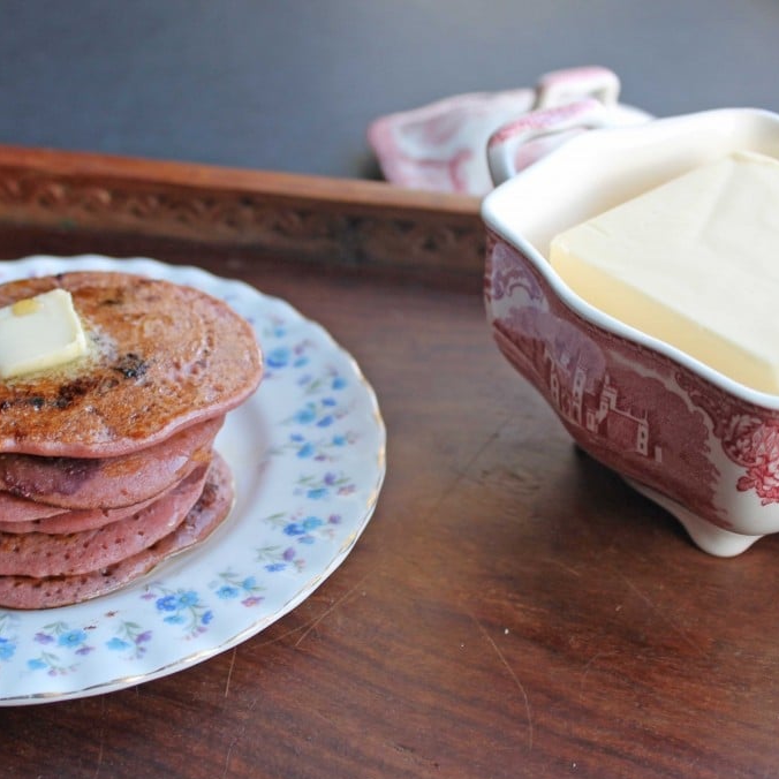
Q1. How far into the scene is the pat of butter on pancake at (31,335), counting from the camera?
Options: 0.444 m | 0.639 m
A1. 0.444 m

Q2. I want to know how far the top pancake at (81,399) is from the camera.
Options: 0.719 m | 1.193 m | 0.433 m | 1.979 m
A2. 0.433 m

Q3. Farther one, the surface at (275,279) or the stack of pancake at (59,441)?
Options: the stack of pancake at (59,441) | the surface at (275,279)
A3. the surface at (275,279)

Q4. How far away from the viewer does the bowl handle at (539,129) sit?
Options: 0.488 m | 0.272 m
A4. 0.488 m

Q5. What is the distance between the camera and the surface at (539,262)?
Options: 0.138 m | 0.078 m | 0.438 m | 0.246 m
A5. 0.438 m

Q6. distance camera the surface at (529,552)
Options: 1.910 m | 0.933 m | 0.456 m | 3.909 m
A6. 0.456 m

